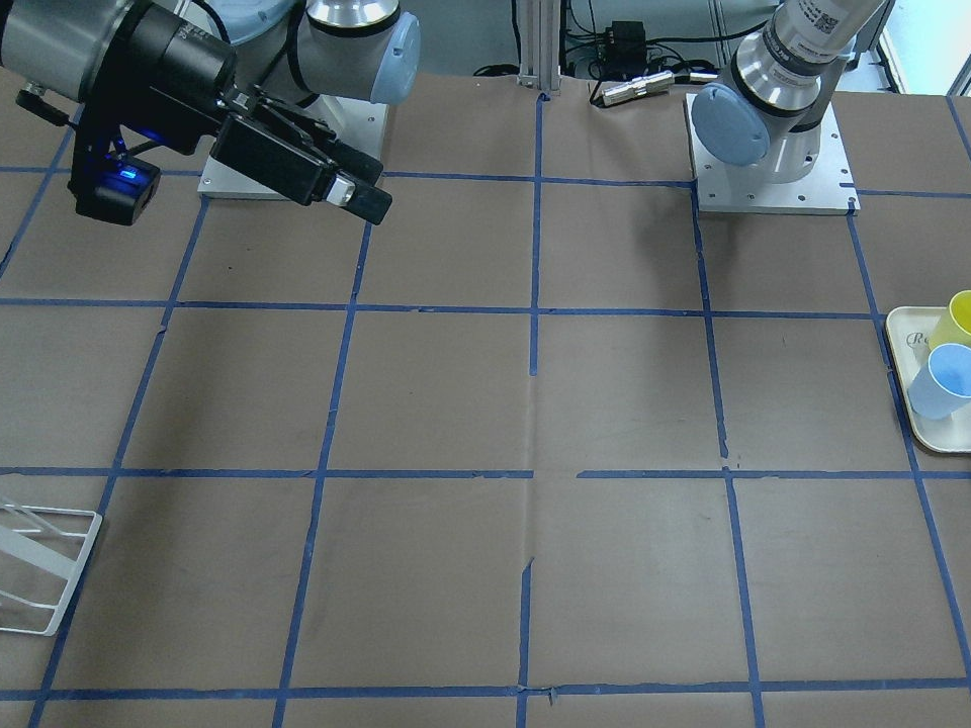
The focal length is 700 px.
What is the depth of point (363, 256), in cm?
100.1
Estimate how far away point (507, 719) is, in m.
0.721
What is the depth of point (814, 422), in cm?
90.5
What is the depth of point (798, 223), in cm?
107.6
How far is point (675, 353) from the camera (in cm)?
94.8
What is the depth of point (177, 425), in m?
0.863
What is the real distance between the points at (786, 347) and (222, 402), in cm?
73.2
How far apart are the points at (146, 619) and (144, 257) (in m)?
0.507
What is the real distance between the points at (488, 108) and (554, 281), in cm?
36.9
